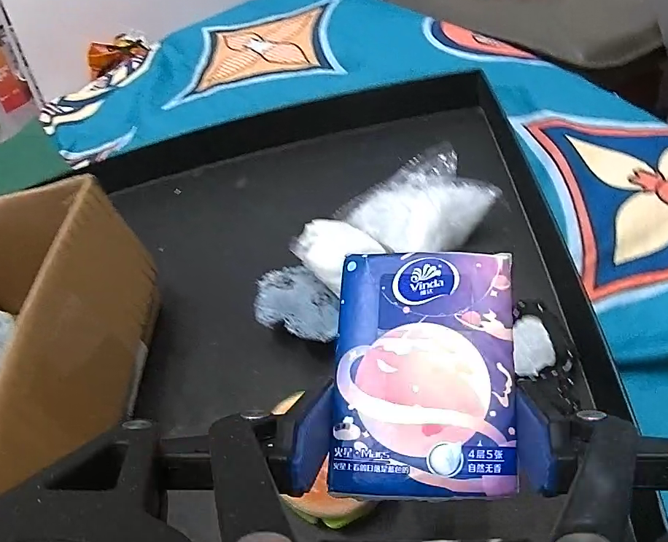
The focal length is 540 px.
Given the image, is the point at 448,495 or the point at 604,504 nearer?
the point at 604,504

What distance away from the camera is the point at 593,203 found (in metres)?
0.310

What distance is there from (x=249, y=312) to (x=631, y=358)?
0.213 metres

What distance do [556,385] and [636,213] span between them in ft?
0.447

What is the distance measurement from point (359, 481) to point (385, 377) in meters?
0.027

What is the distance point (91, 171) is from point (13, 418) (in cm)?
29.2

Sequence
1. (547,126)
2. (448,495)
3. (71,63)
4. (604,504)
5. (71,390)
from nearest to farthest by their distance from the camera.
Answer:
(604,504)
(448,495)
(71,390)
(547,126)
(71,63)

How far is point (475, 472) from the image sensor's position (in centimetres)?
11.8

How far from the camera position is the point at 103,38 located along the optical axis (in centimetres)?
139.6

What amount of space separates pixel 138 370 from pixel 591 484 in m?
0.265

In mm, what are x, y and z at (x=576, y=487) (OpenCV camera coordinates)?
(33, 31, 67)

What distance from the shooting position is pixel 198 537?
0.226 meters

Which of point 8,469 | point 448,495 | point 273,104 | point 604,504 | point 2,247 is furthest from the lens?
point 273,104

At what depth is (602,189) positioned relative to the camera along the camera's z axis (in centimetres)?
31.5

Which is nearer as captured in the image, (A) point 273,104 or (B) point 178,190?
(B) point 178,190

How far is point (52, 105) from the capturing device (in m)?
0.601

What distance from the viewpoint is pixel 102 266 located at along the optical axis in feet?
0.866

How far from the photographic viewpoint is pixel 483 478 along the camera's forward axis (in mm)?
117

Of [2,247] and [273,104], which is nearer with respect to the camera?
[2,247]

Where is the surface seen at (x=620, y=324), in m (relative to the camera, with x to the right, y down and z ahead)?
(0.148, 0.029, 0.255)

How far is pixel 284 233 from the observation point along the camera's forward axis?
35.5 centimetres

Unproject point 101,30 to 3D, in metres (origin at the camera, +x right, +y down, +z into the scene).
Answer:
(-0.708, -0.685, 1.384)

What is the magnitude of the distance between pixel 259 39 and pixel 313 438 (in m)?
0.564
